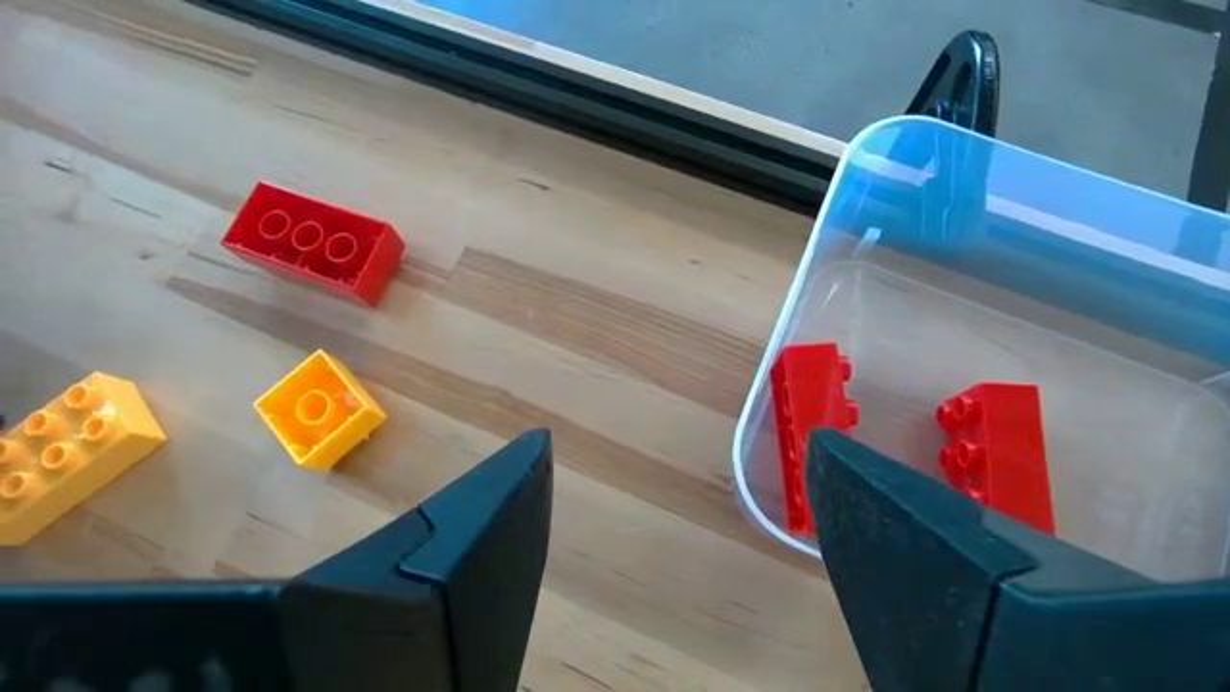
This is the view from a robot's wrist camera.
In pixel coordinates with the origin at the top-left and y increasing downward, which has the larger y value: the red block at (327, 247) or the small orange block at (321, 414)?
The small orange block.
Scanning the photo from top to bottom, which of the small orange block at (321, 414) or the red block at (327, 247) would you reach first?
The red block.
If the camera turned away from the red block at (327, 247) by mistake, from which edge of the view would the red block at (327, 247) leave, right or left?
Left.
